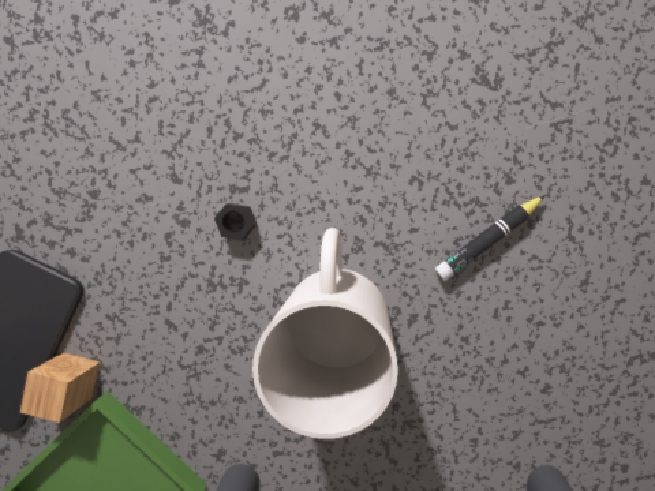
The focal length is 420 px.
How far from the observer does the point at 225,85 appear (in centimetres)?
32.6

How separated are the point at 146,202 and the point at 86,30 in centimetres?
13.2

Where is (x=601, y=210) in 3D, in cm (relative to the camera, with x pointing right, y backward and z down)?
(21.4, -31.1, -2.7)

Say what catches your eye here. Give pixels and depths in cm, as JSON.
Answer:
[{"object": "phone", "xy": [11, 337], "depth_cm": 35.9}, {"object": "tray", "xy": [107, 457], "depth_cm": 37.1}, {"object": "block", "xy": [59, 388], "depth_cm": 32.8}, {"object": "nut", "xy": [225, 227], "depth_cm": 33.0}, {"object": "marker", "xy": [487, 239], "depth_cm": 31.0}, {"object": "mug", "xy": [328, 352], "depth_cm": 34.1}]

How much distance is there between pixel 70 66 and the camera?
33.5 cm

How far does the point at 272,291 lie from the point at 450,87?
0.210 m

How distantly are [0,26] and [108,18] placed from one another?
81mm

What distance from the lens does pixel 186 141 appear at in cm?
33.4

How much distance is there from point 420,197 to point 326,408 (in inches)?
6.62

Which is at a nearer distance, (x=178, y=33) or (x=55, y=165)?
(x=178, y=33)

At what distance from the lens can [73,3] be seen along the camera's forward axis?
329 mm

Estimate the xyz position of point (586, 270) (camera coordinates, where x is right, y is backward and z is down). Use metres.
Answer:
(0.206, -0.318, 0.020)

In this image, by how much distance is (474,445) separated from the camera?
34.4 centimetres

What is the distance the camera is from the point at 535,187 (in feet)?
1.030

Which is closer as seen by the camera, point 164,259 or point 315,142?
point 315,142

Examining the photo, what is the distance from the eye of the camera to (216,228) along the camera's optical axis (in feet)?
1.118

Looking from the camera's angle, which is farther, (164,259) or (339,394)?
(164,259)

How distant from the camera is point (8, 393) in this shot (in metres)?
0.365
